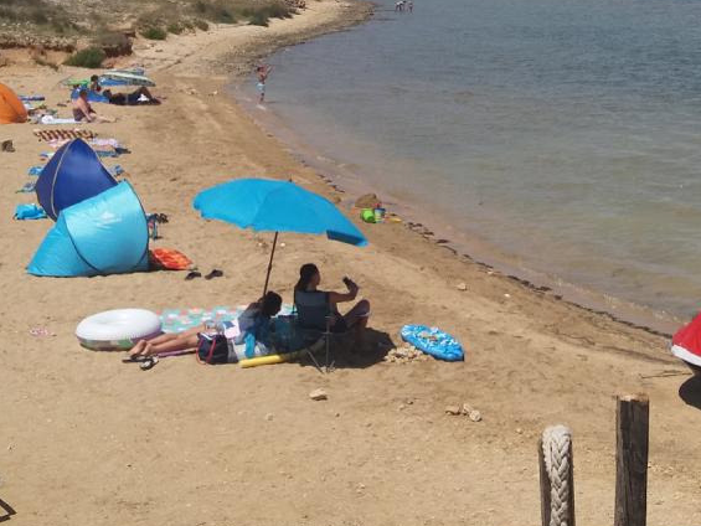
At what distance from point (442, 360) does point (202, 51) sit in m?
29.1

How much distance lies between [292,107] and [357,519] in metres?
21.6

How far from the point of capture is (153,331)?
34.8 ft

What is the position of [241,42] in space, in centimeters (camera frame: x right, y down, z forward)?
(-436, -880, 4193)

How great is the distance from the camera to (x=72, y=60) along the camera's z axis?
30.8m

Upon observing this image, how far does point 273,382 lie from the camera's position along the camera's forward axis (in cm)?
995

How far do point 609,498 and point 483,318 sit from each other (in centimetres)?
444

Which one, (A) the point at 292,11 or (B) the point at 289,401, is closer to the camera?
(B) the point at 289,401

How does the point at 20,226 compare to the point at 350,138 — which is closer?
the point at 20,226

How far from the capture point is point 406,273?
44.5 feet

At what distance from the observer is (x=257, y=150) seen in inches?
840

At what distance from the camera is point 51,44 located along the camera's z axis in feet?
107

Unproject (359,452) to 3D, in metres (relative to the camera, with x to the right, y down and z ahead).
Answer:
(0.07, 1.52, 8.59)

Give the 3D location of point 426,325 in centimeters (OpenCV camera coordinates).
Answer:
(83, 68, 1154)

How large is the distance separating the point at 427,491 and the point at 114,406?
119 inches

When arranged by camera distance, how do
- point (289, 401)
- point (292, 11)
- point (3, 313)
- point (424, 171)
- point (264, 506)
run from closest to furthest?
point (264, 506) → point (289, 401) → point (3, 313) → point (424, 171) → point (292, 11)

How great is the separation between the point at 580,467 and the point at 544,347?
285 centimetres

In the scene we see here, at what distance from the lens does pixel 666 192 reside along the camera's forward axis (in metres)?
18.1

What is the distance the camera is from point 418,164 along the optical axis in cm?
2145

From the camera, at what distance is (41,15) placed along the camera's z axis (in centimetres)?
3828

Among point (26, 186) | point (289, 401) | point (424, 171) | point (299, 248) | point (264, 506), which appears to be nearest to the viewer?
point (264, 506)

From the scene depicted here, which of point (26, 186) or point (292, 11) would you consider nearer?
point (26, 186)

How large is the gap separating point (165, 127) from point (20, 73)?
25.9 feet
